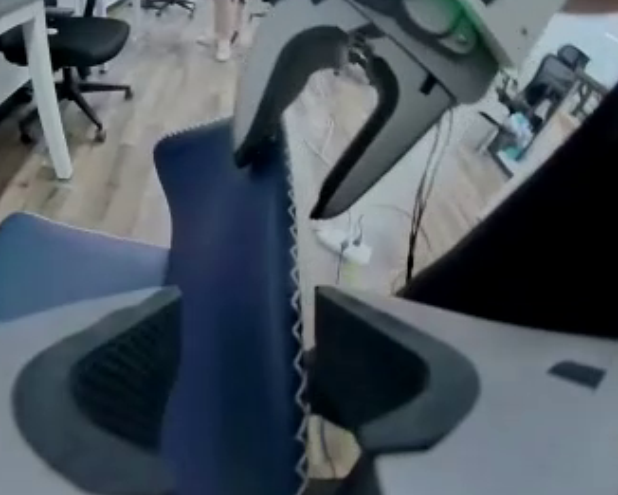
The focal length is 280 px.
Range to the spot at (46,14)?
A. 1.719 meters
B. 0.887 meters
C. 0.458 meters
C
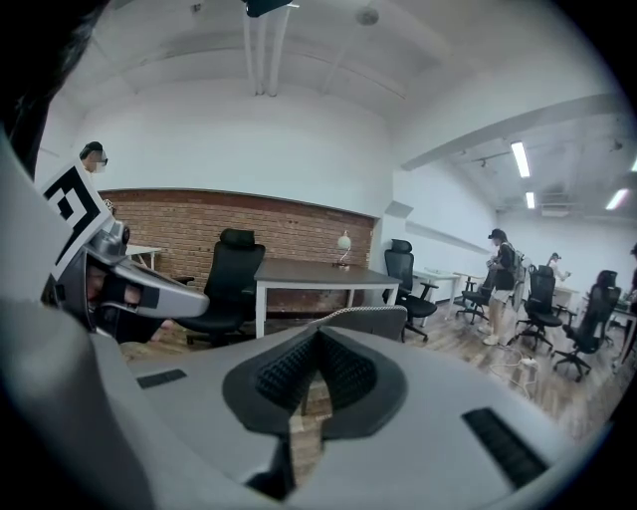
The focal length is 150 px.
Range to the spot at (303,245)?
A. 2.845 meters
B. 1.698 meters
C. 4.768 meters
B
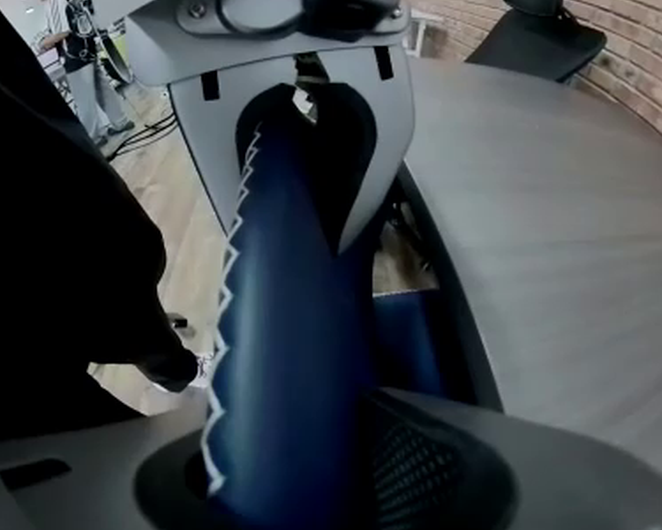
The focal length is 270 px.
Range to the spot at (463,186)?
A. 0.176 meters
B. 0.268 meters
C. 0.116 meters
A
